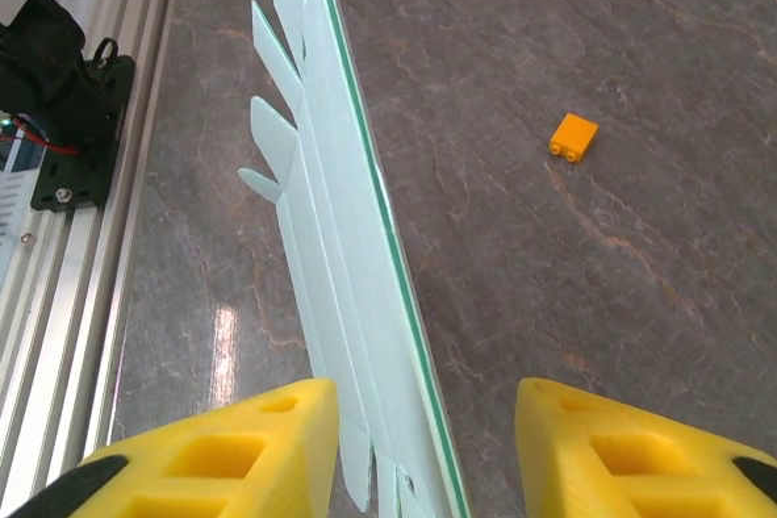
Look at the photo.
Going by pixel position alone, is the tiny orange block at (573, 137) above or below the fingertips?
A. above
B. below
A.
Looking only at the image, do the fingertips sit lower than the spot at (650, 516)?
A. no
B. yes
A.
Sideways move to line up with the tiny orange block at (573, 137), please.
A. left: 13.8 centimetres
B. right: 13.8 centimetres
B.
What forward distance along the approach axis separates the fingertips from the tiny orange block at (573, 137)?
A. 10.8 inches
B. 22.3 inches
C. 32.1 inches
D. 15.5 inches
D.
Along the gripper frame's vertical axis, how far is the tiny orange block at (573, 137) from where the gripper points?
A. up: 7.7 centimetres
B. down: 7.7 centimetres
B.
